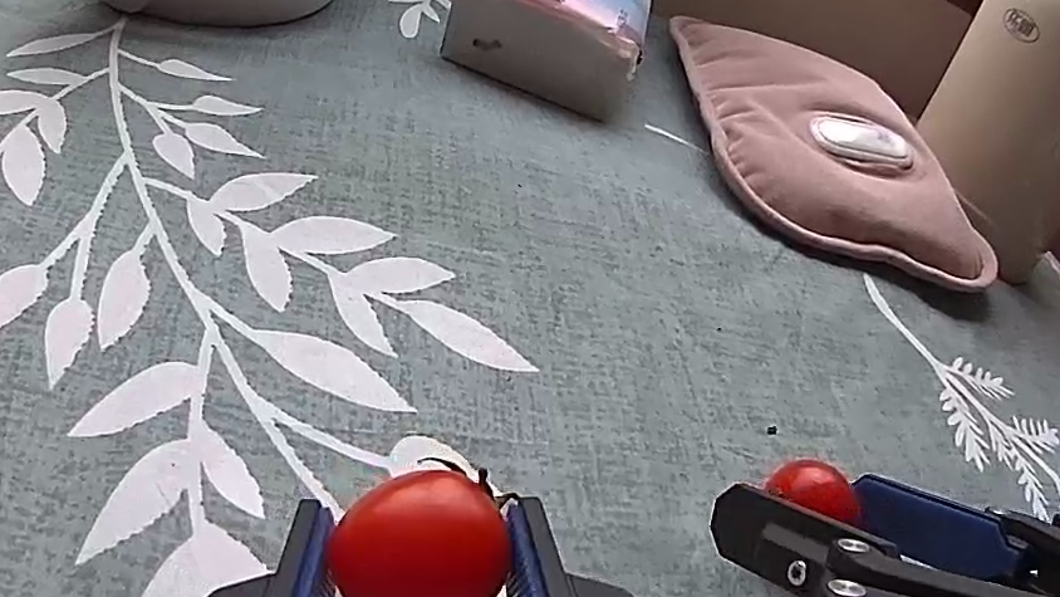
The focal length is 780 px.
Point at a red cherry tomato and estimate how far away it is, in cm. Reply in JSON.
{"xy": [423, 552], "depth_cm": 10.5}
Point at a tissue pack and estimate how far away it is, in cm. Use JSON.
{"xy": [549, 19], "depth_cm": 34.2}
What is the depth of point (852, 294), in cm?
29.9
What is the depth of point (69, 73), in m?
0.277
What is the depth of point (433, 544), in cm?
10.6
